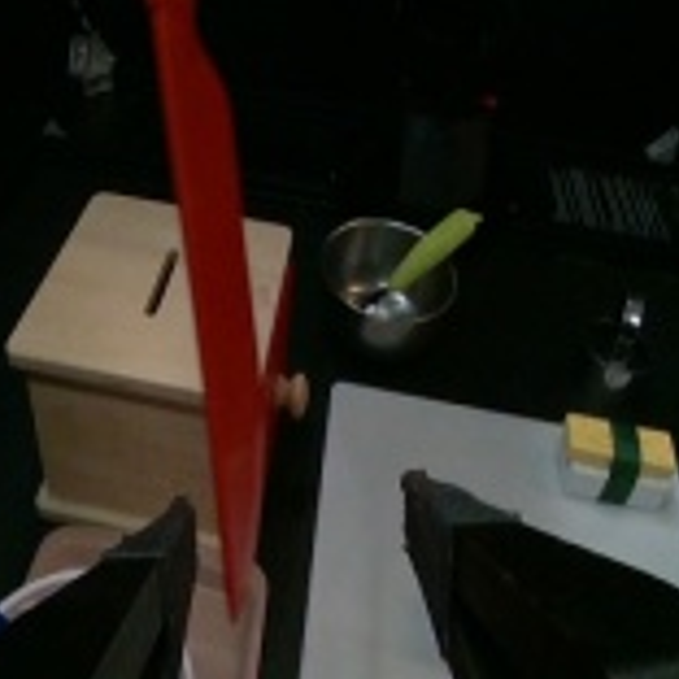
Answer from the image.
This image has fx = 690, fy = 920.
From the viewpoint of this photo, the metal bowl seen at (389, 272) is 25.4 inches away.
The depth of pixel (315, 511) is 18.6 inches.
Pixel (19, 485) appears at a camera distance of 17.8 inches.
